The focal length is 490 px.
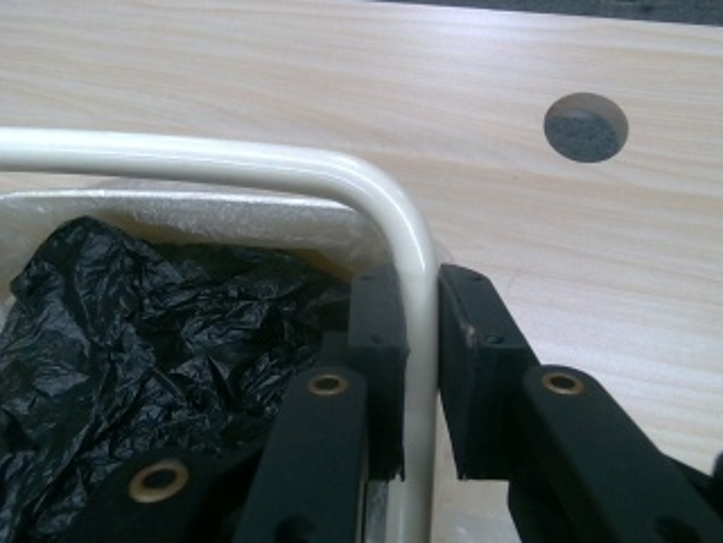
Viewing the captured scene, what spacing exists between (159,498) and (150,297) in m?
0.10

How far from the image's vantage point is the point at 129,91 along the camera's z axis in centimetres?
34.8

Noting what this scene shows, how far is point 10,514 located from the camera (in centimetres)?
11.5

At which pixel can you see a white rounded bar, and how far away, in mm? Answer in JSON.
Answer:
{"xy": [233, 159], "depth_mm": 107}

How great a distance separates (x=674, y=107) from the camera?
29.4 cm

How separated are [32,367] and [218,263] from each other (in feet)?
0.19

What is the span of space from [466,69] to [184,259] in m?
0.25

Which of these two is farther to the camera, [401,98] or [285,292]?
[401,98]

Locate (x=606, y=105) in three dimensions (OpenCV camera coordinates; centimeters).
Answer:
(15.4, -10.4, 30.3)

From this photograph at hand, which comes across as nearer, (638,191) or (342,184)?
(342,184)

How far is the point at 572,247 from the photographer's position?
0.28 metres

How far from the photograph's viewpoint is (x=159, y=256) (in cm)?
14.5

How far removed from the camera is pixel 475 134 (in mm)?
305

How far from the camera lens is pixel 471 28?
0.33 meters

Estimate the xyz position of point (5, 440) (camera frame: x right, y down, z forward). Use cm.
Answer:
(-9.1, 4.3, 12.7)

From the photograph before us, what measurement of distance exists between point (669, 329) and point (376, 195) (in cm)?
22.6

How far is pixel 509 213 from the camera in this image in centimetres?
28.7

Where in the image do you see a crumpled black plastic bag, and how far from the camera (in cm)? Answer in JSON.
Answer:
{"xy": [136, 351], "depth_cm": 13.1}

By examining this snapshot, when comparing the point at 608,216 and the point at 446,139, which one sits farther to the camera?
the point at 446,139
